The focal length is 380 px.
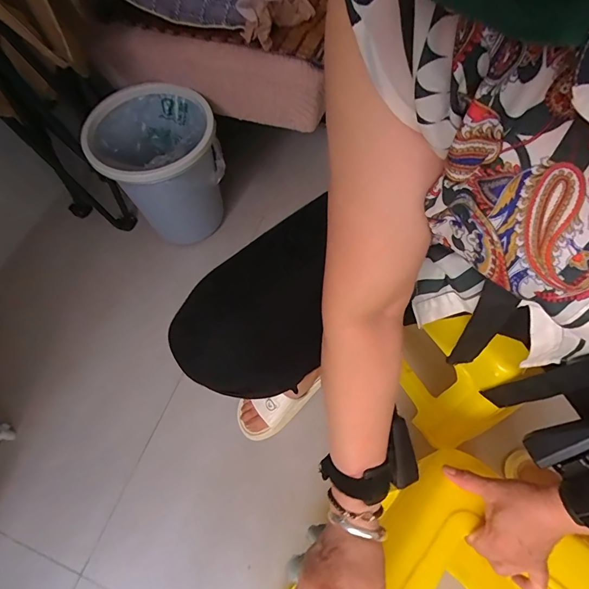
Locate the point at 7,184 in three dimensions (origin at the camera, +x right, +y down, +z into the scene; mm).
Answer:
(-602, -231, 793)

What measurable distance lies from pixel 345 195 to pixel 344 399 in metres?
0.175

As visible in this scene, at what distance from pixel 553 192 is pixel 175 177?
617 millimetres

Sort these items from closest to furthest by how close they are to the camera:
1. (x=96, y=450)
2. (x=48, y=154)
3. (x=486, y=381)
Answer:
(x=486, y=381) < (x=96, y=450) < (x=48, y=154)

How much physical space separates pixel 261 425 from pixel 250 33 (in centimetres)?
70.1

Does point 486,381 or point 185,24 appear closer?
point 486,381

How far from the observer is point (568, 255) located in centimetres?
20.1

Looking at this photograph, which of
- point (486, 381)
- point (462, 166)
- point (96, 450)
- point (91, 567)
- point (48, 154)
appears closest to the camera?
point (462, 166)

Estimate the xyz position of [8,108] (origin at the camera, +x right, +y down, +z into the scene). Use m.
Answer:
(-0.492, -0.320, 0.649)

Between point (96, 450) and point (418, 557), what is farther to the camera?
point (96, 450)

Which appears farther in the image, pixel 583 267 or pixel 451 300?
pixel 451 300

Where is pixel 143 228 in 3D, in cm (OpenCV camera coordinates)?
(-37.0, -16.2, 92.7)

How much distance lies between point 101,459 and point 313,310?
55.2 cm

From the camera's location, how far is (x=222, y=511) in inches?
26.14

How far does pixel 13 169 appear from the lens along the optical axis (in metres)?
0.780

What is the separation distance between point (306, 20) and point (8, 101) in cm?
55.1

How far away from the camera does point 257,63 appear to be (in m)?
0.669

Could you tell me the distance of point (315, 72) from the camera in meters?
0.665

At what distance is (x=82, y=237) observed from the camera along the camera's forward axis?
947 millimetres

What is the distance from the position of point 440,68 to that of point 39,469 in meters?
0.864

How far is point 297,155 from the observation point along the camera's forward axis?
97.2 centimetres

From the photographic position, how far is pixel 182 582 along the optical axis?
615 millimetres

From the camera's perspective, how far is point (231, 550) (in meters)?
0.639
